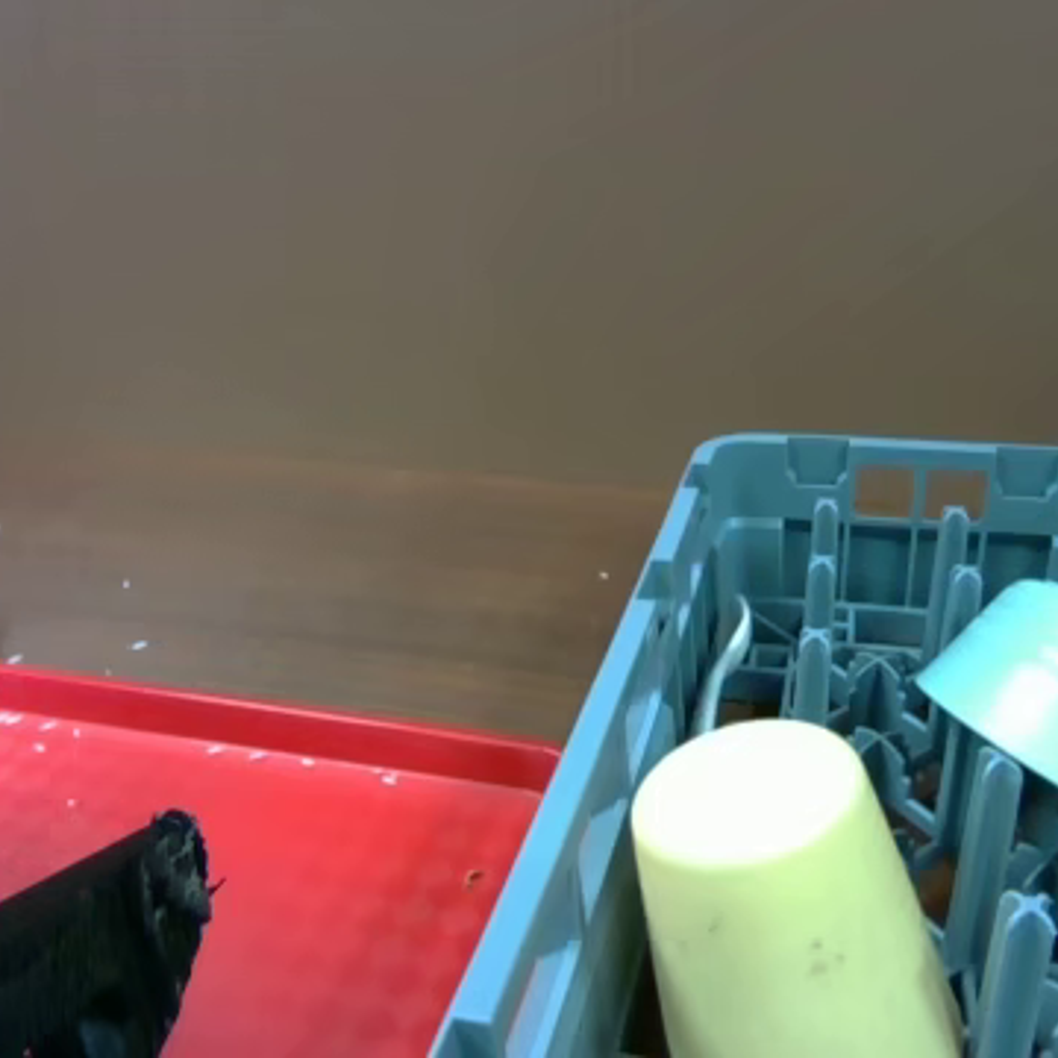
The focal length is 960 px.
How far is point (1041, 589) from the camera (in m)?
0.287
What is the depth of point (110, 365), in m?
0.741
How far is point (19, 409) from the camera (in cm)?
78.3
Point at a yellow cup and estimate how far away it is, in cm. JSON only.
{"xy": [800, 974], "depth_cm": 20.6}
